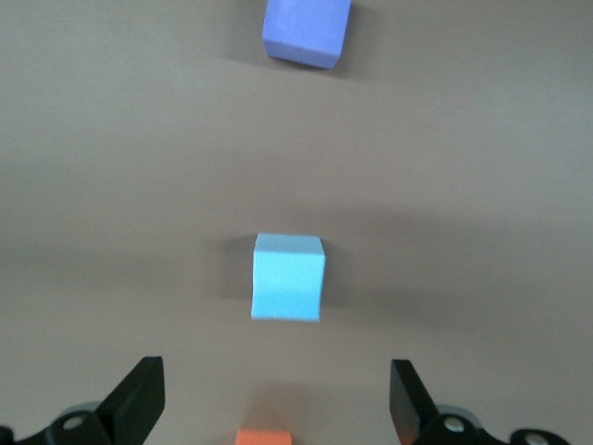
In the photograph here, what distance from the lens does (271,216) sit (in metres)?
0.377

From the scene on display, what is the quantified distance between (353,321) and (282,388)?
0.109 metres

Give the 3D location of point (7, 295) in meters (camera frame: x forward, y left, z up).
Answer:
(0.385, 0.286, -0.072)

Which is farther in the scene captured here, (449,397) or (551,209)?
(449,397)

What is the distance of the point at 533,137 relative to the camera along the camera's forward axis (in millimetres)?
368

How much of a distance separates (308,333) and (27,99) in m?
0.344

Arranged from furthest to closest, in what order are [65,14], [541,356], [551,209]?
[541,356], [551,209], [65,14]

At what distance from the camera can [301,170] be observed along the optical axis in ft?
1.207

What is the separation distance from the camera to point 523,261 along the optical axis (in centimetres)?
39.5

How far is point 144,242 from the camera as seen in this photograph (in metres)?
0.378

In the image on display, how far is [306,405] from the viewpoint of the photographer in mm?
424

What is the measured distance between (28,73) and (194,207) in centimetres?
18.2

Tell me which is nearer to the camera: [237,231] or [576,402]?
[237,231]

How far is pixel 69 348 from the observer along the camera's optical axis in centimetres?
40.0

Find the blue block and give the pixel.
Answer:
[289, 276]

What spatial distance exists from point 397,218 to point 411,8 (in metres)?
0.191

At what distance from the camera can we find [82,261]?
0.380 metres

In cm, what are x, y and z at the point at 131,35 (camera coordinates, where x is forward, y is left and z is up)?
(33.7, 14.3, 16.2)
